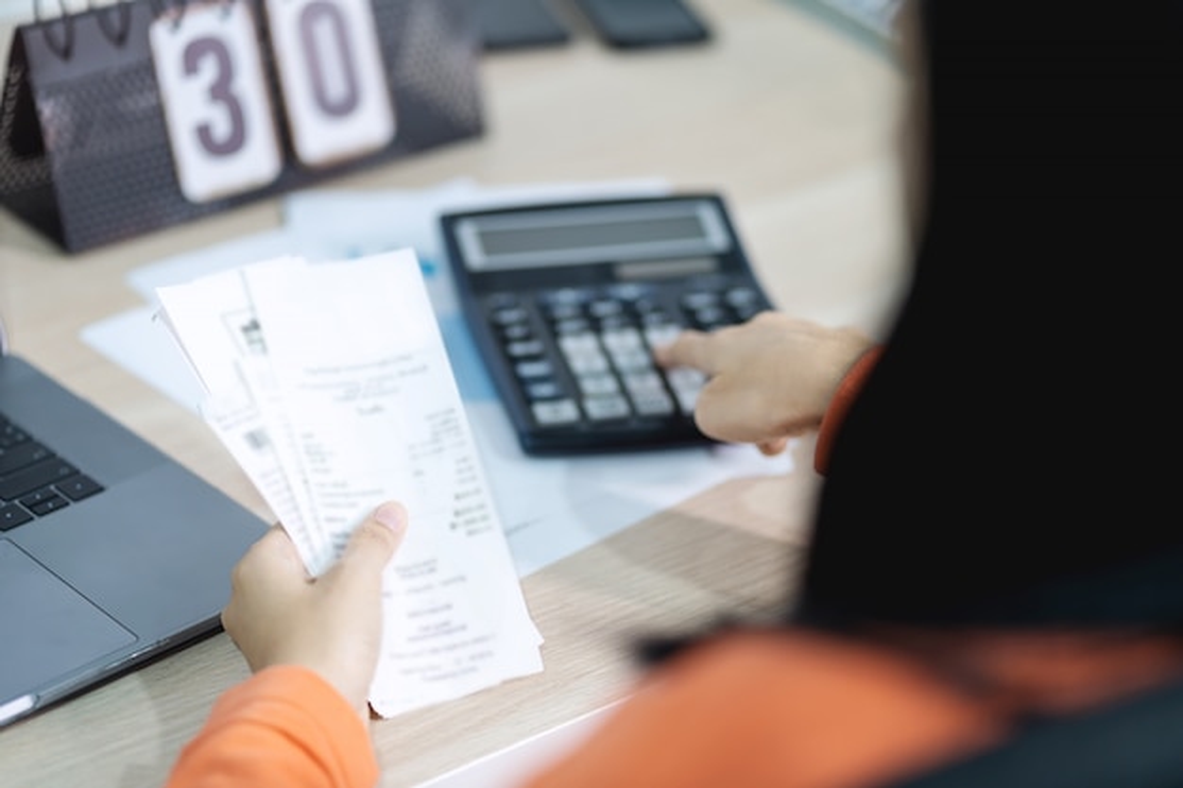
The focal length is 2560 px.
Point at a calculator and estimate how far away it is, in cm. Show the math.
Position in the image: (596, 314)
Endpoints: (471, 329), (762, 288)
Span in pixels = √((762 - 471)² + (329 - 288)²) = 294 px
Physical span ≈ 14.1 cm
Depth = focal length · physical span / span in pixels = 2560 · 14.1 / 294 = 122.8 cm
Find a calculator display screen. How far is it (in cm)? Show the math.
Position in the image: (592, 235)
Endpoints: (460, 242), (724, 227)
Span in pixels = √((724 - 460)² + (242 - 227)²) = 264 px
Physical span ≈ 13.2 cm
Depth = focal length · physical span / span in pixels = 2560 · 13.2 / 264 = 128.0 cm
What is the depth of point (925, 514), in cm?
87.5
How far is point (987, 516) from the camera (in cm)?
86.5
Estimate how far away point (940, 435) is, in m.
0.872
